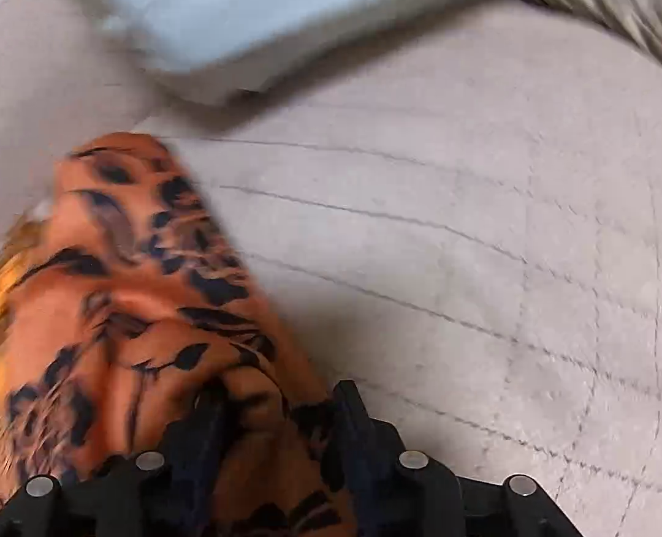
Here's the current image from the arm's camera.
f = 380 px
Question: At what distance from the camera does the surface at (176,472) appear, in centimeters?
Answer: around 6.7 centimeters

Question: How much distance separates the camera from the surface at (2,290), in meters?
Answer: around 0.209 meters

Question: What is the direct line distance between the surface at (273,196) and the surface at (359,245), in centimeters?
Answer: around 6.2 centimeters

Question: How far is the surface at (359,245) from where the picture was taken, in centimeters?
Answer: around 18.7 centimeters

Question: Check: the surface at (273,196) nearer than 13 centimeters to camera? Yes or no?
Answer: no

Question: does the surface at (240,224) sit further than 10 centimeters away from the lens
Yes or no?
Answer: yes

